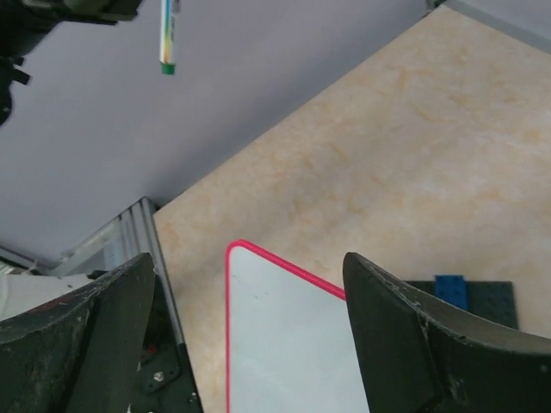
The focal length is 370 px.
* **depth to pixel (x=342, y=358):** 27.6 cm
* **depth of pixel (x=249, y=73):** 71.2 cm
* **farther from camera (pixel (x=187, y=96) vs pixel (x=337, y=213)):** pixel (x=187, y=96)
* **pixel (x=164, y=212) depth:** 76.4 cm
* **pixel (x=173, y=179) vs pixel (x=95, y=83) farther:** pixel (x=173, y=179)
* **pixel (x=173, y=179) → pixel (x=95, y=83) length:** 26.0 cm
